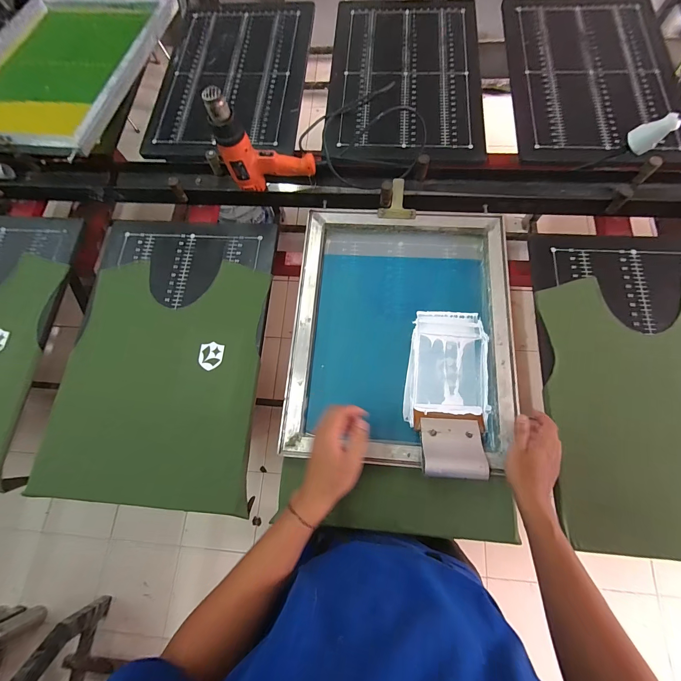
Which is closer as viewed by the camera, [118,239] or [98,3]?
[118,239]

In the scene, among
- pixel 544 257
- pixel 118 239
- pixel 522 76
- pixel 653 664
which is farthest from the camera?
pixel 653 664

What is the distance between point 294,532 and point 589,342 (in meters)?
0.636

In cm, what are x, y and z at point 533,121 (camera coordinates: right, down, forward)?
(48.4, -54.8, 79.8)

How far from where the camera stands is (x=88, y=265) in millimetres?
926

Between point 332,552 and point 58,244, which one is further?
point 58,244

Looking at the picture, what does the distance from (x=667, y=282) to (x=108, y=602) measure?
85.93 inches

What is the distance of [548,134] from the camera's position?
0.783m

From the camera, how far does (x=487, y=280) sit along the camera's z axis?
660mm

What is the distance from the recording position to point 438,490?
0.551m

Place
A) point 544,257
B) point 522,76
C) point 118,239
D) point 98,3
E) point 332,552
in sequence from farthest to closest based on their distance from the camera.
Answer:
point 98,3
point 522,76
point 118,239
point 544,257
point 332,552

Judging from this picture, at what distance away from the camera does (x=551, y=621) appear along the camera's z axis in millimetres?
388

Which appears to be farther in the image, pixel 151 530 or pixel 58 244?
pixel 151 530

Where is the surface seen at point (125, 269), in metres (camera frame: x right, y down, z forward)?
(-0.492, -0.162, 0.729)

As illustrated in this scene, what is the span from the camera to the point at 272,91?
87.2cm

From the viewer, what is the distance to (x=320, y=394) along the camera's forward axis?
617mm

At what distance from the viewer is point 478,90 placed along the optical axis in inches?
33.07

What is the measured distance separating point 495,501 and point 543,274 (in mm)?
464

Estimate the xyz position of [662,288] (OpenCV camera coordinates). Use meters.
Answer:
(0.671, -0.108, 0.663)

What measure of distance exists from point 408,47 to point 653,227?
2.804ft

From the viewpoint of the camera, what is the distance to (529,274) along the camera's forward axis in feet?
2.240

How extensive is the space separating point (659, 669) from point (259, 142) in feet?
7.348

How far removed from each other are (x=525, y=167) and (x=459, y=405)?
618 mm
